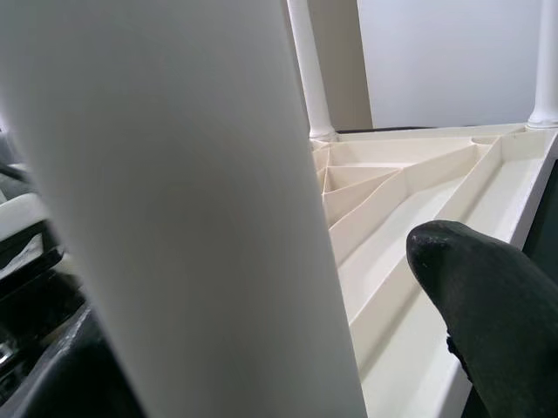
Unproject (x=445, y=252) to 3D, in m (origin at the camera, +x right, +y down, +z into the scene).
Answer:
(0.038, 0.011, 0.080)

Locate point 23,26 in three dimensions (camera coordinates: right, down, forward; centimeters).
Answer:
(-3.7, -2.6, 5.1)

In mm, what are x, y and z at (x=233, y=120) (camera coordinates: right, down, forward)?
(-7, -14, 57)

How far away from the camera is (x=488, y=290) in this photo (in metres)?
0.066

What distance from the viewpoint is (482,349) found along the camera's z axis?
6.7 cm

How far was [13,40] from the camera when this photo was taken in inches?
2.19

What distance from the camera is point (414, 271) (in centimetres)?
9.5

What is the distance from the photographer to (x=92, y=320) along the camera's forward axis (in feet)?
0.205

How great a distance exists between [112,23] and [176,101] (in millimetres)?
13

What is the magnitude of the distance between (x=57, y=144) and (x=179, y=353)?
0.134 ft

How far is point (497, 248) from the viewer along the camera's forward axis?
0.070 metres

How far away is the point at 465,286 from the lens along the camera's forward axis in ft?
0.235

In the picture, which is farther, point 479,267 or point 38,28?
point 479,267

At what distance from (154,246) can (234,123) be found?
0.078 feet

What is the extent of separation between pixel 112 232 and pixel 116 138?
0.015 metres

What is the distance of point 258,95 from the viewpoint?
0.211 feet

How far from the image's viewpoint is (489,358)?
66 mm

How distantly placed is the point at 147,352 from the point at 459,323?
6.2 centimetres
